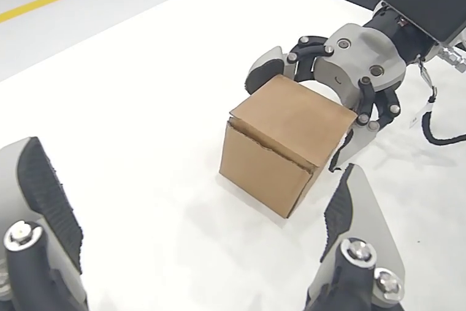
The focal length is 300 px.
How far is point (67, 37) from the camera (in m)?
1.57
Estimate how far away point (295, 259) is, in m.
0.26
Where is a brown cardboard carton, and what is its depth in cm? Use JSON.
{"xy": [282, 135], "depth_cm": 22.8}
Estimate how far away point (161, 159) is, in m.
0.32
